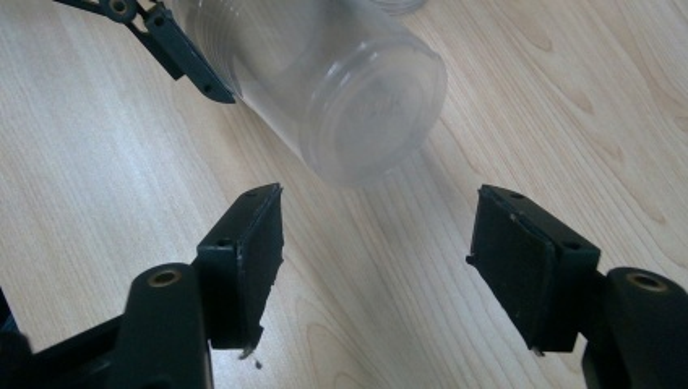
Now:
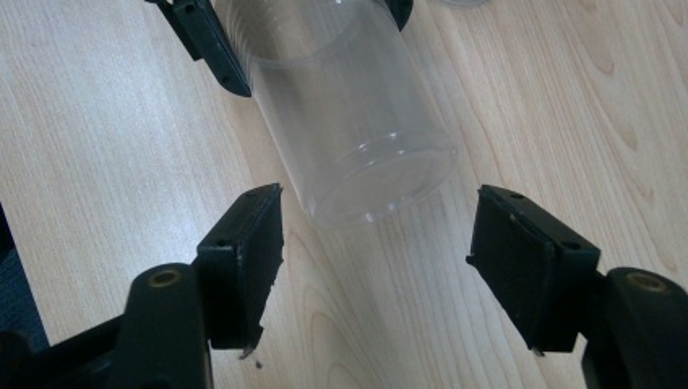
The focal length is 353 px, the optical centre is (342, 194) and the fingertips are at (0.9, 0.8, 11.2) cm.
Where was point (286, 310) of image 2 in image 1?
[280, 324]
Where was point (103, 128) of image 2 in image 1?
[82, 181]
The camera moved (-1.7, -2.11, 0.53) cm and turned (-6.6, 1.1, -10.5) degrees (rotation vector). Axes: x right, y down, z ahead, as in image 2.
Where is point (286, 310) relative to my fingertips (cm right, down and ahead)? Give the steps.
In image 1: (280, 324)
Lens distortion: small
Without the rotation = (280, 324) rotated by (6.6, -1.1, 10.5) degrees = (257, 267)
Disparity in y = 267 - 310 = -43 px
Pixels from centre = 267 - 194 = 73 px
Depth = (focal length · move down - pixels from centre · move ahead) / disparity = (353 · (-2.11) - 73 · 0.53) / (-43) = (-744.83 - 38.69) / (-43) = -783.52 / (-43) = 18.2 cm
Right of the camera = (x - centre x) · depth / focal length = (286 - 342) · 18.2 / 353 = -2.9 cm
Down from the camera = (y - centre y) · depth / focal length = (310 - 194) · 18.2 / 353 = 6.0 cm
From the fingertips = (right, down, depth) - fingertips = (-2.9, 6.0, 18.2) - (0.9, 0.8, 11.2) = (-3.8, 5.2, 7.0) cm
If I closed now, would that point be between the fingertips? no
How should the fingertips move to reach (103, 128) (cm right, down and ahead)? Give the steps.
In image 1: (82, 181)
Lens distortion: small
Without the rotation = (82, 181) rotated by (6.6, -1.1, 10.5) degrees = (77, 90)
Disparity in y = 90 - 128 = -38 px
Pixels from centre = 90 - 194 = -104 px
Depth = (focal length · move down - pixels from centre · move ahead) / disparity = (353 · (-2.11) - (-104) · 0.53) / (-38) = (-744.83 - (-55.12)) / (-38) = -689.71 / (-38) = 18.2 cm
Right of the camera ≈ -12.5 cm
Down from the camera ≈ -3.4 cm
From the fingertips = (right, down, depth) - fingertips = (-12.5, -3.4, 18.2) - (0.9, 0.8, 11.2) = (-13.4, -4.2, 7.0) cm
If I closed now, would that point be between the fingertips? no
